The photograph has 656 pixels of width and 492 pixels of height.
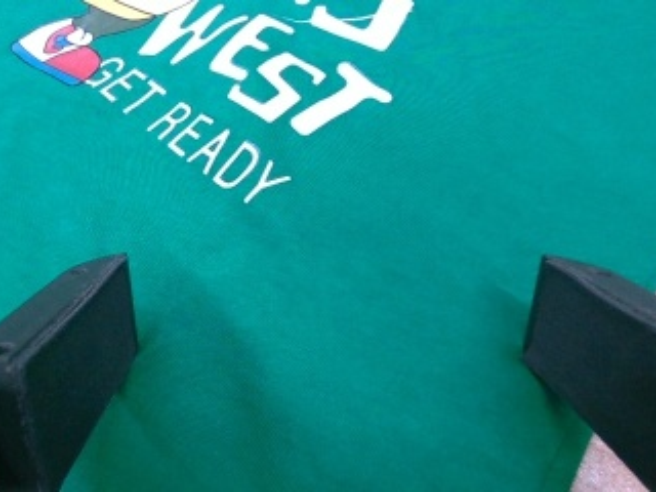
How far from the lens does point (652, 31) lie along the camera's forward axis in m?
0.152

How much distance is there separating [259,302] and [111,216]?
0.150 ft

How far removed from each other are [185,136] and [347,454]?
91 mm

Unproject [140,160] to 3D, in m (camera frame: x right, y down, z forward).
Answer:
(-0.052, -0.023, 0.118)

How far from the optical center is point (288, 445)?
9.1 centimetres

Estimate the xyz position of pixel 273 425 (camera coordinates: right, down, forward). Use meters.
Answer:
(-0.011, 0.038, 0.093)

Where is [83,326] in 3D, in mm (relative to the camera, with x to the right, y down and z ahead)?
(-38, 13, 66)

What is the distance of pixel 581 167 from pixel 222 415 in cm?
11.3

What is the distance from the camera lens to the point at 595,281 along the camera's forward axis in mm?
77

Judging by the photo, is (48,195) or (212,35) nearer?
(48,195)

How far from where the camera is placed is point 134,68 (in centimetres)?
13.2

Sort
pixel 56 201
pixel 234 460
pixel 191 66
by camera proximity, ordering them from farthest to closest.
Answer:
1. pixel 191 66
2. pixel 56 201
3. pixel 234 460

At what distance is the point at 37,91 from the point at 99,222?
0.053m

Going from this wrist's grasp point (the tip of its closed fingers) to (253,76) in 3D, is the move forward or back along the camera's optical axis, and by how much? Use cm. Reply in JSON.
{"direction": "forward", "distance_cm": 2.1}

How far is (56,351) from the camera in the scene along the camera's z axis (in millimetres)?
60

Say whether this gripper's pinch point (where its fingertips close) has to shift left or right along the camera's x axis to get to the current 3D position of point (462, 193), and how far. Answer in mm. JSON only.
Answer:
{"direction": "right", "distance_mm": 36}

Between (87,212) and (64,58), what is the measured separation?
0.191ft

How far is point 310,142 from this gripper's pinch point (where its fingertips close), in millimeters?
37

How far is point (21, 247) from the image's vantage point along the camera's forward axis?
4.18 inches

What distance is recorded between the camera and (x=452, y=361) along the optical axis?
0.101m

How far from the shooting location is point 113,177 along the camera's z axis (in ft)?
0.380

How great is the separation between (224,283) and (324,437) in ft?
0.134

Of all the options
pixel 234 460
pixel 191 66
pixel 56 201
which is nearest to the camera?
pixel 234 460

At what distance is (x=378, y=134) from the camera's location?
127mm

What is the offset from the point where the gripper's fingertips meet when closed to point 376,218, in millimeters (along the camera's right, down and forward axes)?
(13, -13, 3)

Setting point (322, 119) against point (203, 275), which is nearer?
point (203, 275)

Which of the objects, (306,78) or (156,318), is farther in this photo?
(306,78)
